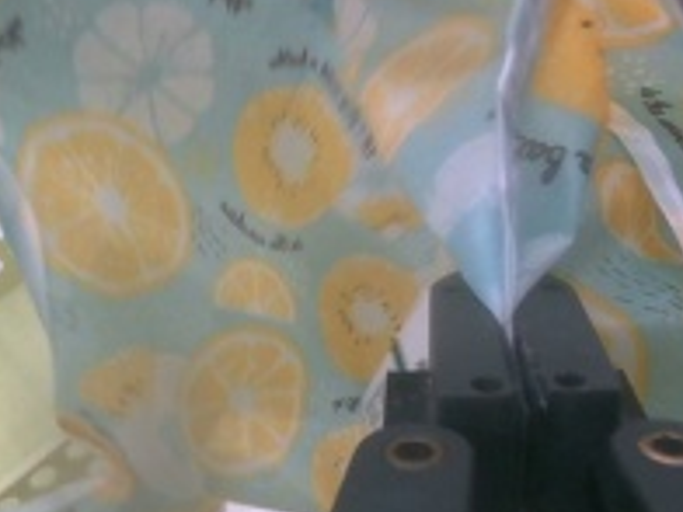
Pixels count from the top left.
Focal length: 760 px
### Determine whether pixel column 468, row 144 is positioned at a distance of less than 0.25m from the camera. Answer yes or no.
Yes

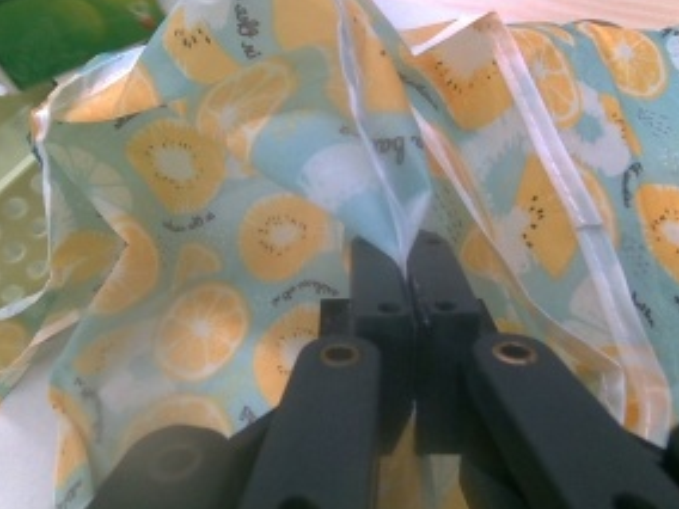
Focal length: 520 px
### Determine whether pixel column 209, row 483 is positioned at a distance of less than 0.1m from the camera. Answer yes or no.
Yes

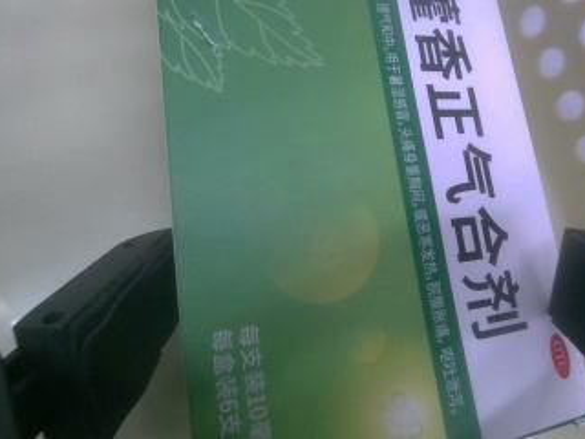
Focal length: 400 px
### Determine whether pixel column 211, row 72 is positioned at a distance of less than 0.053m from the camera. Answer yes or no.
No

